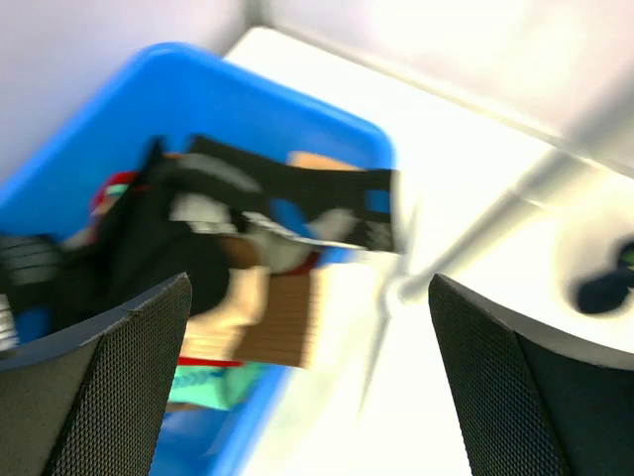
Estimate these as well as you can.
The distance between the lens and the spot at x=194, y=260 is 0.294 metres.
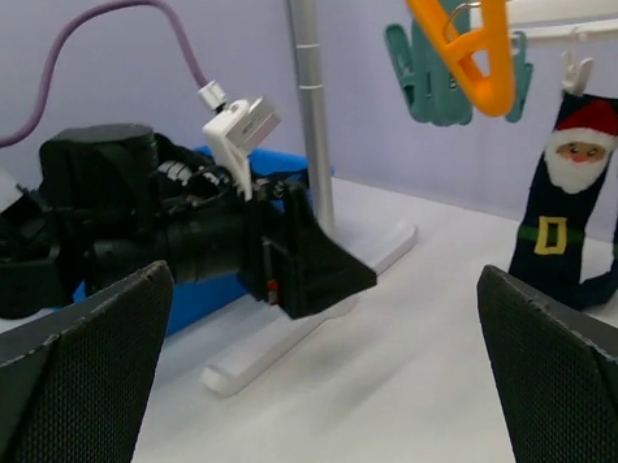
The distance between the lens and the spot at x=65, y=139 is 0.324 metres.
